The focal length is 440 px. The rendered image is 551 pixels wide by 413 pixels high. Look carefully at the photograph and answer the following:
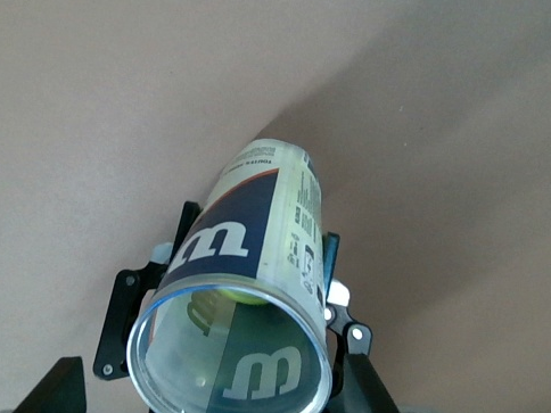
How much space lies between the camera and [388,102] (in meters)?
0.326

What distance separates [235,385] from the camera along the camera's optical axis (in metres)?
0.224

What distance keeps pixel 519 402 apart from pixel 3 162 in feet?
1.695

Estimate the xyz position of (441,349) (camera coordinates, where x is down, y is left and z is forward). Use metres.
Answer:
(0.130, -0.149, 0.410)

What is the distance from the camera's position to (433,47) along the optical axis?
0.309m

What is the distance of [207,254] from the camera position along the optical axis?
0.191 metres

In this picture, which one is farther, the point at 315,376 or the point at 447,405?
the point at 447,405

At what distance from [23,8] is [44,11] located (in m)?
0.017

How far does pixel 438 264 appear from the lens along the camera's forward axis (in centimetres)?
37.6

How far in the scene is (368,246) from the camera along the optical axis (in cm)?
37.4

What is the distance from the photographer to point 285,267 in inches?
7.32

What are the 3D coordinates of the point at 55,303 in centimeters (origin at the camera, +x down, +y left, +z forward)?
(9.6, 21.8, 42.0)

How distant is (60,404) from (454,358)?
374 mm

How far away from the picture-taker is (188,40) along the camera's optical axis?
12.50 inches

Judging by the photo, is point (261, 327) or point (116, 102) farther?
point (116, 102)

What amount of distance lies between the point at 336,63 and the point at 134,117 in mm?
161

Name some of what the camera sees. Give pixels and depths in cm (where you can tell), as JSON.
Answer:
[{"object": "ball", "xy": [229, 294]}, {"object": "upright can", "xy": [253, 269], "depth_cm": 17.9}]
